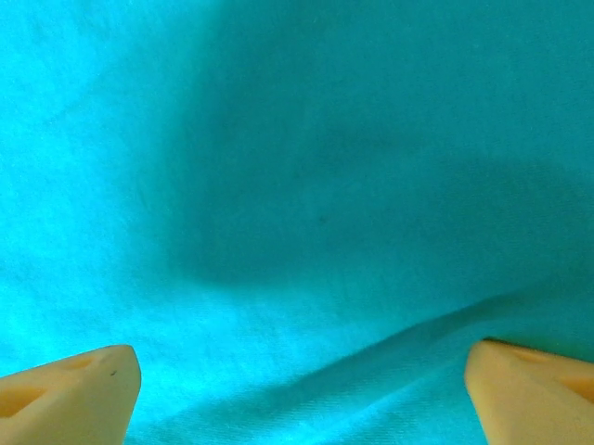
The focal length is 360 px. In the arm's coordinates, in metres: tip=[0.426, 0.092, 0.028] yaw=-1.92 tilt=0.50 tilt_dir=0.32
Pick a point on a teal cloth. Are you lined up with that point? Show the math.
Teal cloth: pixel (327, 278)
Where the gripper would land: (313, 347)
Error right in the image ~ 0.005 m
Error up in the image ~ 0.020 m
Image right, in the arm's axes = (cos(yaw), sin(yaw)) = (cos(-1.92), sin(-1.92)) = (-0.342, -0.940)
Image up, in the arm's axes = (-sin(yaw), cos(yaw)) = (0.940, -0.342)
Move = error right * image right + error up * image up = 0.005 * (-0.342, -0.940) + 0.020 * (0.940, -0.342) = (0.017, -0.012) m
New position = tip + move = (0.426, 0.092) + (0.017, -0.012) = (0.443, 0.080) m
Length of the move = sqrt(0.017**2 + (-0.012)**2) = 0.021 m
Lined up (within 0.02 m)? 0.021 >= 0.02, so no
